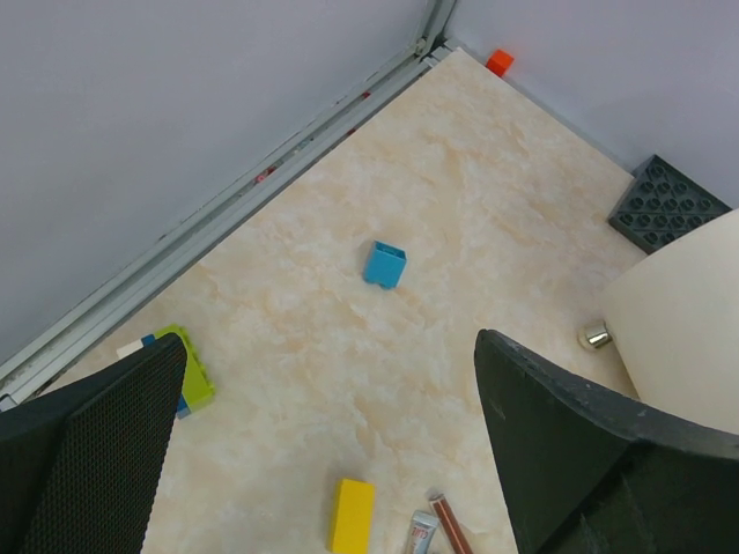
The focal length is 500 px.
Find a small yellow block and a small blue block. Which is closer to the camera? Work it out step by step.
Small yellow block: at (356, 492), depth: about 36.7 cm
Small blue block: at (388, 257), depth: about 44.7 cm
Comparison: 36.7 < 44.7
Closer: small yellow block
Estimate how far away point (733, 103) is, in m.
0.508
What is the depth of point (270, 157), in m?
0.562
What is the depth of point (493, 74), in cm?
62.0
